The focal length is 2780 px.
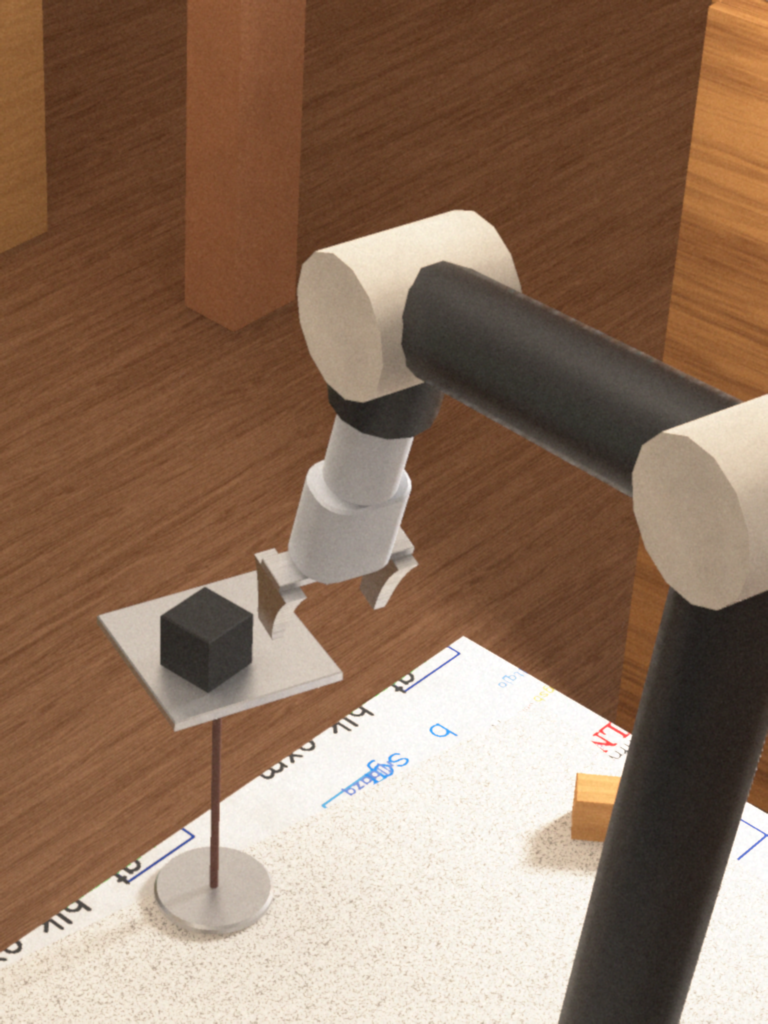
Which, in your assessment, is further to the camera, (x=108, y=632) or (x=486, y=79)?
(x=486, y=79)

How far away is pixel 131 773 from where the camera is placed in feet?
9.718

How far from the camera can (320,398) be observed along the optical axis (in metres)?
3.558

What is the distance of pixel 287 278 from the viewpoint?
3707 mm

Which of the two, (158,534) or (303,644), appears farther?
(158,534)

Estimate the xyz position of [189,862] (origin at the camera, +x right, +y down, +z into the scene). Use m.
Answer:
(-0.138, 0.249, 1.976)

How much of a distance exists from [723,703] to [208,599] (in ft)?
1.918

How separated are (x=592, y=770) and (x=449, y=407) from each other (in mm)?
1505

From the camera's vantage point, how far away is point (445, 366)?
138.2 centimetres

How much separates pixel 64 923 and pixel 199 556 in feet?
4.470

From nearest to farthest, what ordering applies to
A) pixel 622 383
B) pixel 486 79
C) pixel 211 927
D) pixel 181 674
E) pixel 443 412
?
pixel 622 383, pixel 181 674, pixel 211 927, pixel 443 412, pixel 486 79

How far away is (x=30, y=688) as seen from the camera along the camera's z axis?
3.067 meters

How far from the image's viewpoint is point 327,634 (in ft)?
10.399

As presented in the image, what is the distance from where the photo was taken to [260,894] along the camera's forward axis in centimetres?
195.3

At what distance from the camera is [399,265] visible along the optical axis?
1419 millimetres

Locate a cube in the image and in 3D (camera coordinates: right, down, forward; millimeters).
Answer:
[206,639], at (-113, 81, 1764)

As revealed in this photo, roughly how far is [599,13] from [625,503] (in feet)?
4.445

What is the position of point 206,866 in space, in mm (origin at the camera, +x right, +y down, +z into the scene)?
(-126, 252, 1973)
